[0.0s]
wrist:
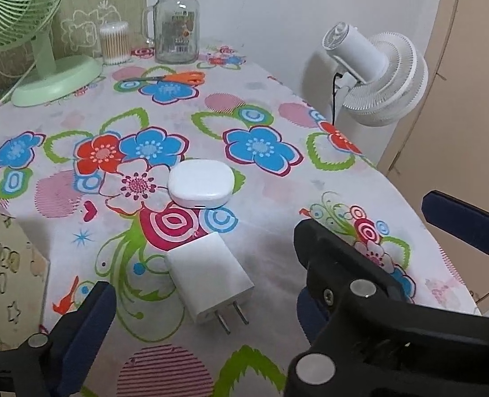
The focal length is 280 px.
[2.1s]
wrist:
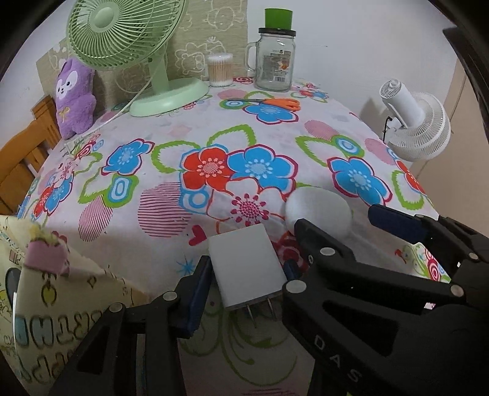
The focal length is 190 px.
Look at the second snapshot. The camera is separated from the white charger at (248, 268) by 10.3 cm.
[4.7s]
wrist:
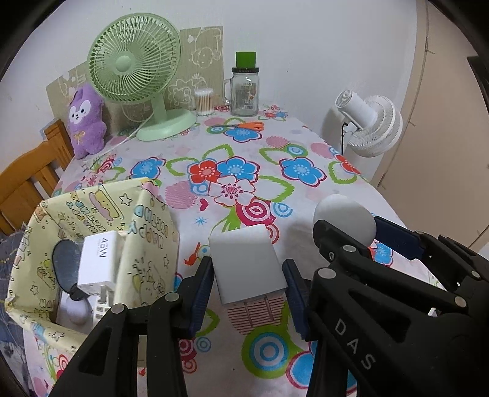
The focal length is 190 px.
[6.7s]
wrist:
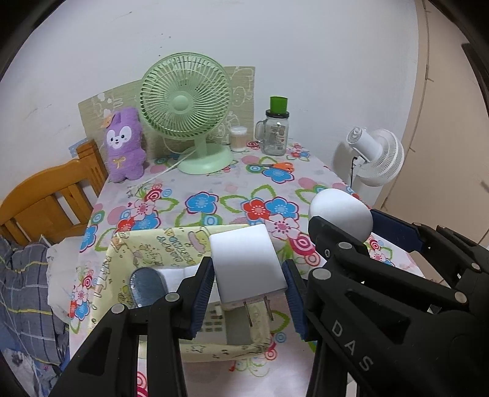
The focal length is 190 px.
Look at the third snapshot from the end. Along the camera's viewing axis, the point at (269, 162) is 18.8 cm out.
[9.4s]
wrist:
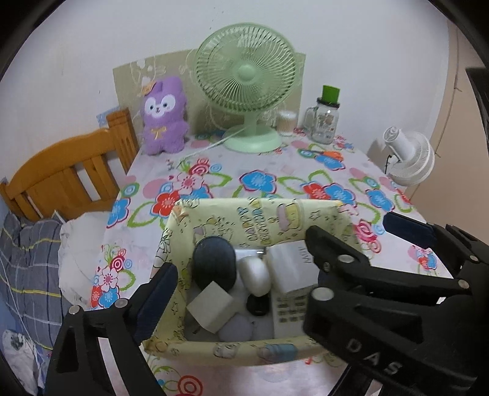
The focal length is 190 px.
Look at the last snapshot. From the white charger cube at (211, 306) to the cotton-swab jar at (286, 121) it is 53.9 cm.
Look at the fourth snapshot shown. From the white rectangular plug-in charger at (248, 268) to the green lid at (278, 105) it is 51.0 cm.
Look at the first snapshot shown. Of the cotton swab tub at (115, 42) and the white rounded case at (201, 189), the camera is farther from the cotton swab tub.
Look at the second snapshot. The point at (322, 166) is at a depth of 18.8 cm.
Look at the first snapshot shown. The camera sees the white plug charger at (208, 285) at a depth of 15.1 cm.
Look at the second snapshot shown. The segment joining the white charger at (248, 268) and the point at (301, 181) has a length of 10.8 cm.
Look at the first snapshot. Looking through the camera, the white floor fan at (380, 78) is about 57.7 cm away.
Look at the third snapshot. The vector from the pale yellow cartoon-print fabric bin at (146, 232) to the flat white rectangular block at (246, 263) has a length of 8.1 cm.
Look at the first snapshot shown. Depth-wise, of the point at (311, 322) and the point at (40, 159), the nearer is the point at (311, 322).
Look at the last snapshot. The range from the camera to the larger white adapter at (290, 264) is 18.2 cm.
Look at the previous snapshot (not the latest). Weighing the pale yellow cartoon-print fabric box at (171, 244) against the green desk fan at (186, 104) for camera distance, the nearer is the pale yellow cartoon-print fabric box.
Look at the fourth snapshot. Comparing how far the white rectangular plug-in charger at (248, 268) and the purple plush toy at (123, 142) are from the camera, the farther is the purple plush toy.
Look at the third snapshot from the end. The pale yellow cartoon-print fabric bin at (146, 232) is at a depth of 12.8 cm.
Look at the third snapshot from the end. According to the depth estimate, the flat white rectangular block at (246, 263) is 10.5 cm from the camera.
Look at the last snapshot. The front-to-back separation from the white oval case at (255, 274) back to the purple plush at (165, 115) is 21.1 cm.
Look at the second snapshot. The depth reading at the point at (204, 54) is 32.4 cm.
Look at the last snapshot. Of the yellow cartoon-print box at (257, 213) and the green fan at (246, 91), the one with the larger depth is the green fan.
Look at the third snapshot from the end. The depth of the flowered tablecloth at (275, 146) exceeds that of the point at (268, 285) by 26.6 cm.
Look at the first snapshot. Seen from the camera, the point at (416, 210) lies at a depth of 113.0 cm.
